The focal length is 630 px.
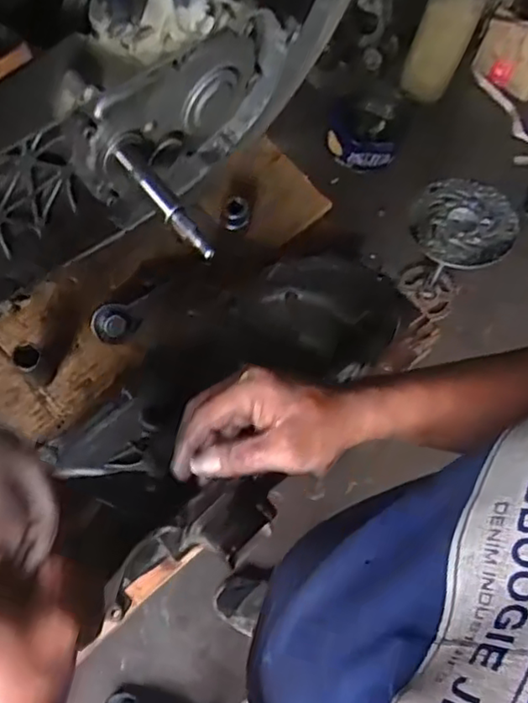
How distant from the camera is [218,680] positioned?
1121 millimetres

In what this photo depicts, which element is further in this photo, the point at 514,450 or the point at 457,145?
the point at 457,145

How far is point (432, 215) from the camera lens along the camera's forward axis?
1.407 m

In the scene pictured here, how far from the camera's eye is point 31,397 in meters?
0.649

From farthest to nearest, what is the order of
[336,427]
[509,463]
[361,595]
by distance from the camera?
[336,427], [361,595], [509,463]

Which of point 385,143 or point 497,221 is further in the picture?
point 385,143

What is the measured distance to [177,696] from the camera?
1154 millimetres

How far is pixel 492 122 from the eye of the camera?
1864 millimetres

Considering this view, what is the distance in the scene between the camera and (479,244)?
4.532 ft

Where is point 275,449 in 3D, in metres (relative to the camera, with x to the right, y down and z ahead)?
(0.006, 0.067, 0.411)

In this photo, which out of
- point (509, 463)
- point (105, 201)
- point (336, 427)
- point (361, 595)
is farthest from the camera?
point (105, 201)

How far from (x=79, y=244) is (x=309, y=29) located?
318 millimetres

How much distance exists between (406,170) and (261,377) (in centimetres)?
143.4

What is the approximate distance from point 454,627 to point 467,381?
0.703 feet

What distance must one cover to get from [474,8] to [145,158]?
142.4 centimetres

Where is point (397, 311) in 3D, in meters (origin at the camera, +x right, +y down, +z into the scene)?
(0.121, -0.029, 0.640)

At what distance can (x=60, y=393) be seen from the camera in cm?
65.6

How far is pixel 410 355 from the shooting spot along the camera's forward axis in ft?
2.302

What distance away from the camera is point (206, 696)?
3.635 ft

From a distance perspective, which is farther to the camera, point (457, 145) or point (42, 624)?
point (457, 145)

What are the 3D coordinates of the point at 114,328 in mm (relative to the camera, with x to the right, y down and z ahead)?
(-160, -19, 661)

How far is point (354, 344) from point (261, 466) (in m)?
0.263

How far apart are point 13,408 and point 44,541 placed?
358 millimetres
